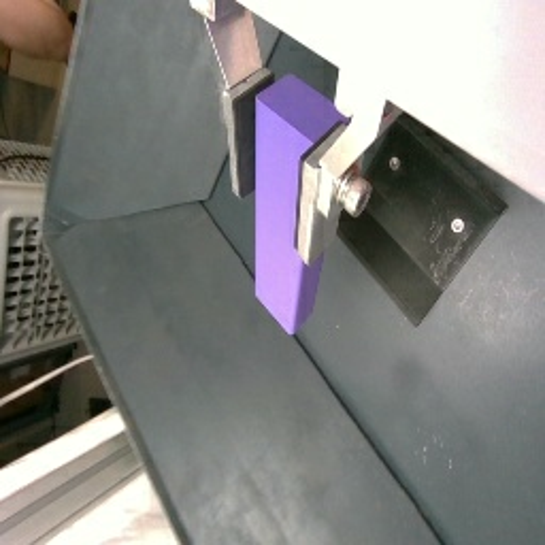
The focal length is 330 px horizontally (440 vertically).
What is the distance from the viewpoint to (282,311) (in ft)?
0.65

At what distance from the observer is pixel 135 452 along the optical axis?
395 millimetres

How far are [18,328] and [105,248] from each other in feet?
2.76

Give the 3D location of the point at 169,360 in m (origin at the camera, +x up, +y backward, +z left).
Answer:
(-0.084, -0.420, 0.123)

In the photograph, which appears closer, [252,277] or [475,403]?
[475,403]

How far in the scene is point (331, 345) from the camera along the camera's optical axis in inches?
15.93

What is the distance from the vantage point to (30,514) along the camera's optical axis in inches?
13.47

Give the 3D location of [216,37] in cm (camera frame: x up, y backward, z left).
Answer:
(6.3, -11.7, 1.8)

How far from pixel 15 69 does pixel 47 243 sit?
2269mm

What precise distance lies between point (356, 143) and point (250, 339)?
0.34m

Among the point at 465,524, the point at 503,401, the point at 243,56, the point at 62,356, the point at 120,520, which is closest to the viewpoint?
the point at 243,56

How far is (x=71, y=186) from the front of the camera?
47.5cm

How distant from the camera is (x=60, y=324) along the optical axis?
1178mm

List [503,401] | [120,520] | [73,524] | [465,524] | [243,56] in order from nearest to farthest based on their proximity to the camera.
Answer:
[243,56] → [503,401] → [465,524] → [73,524] → [120,520]

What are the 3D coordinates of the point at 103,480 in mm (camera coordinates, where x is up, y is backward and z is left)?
(-187, -395, 195)

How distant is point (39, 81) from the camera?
79.93 inches

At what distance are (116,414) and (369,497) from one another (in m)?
0.32

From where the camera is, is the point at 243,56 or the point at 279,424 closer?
the point at 243,56

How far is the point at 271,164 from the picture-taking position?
13.9 centimetres

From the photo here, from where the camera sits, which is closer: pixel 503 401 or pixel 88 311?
pixel 503 401

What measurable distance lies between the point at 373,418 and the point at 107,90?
0.45m

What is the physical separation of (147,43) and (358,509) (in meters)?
0.47

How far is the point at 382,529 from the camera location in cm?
34.5
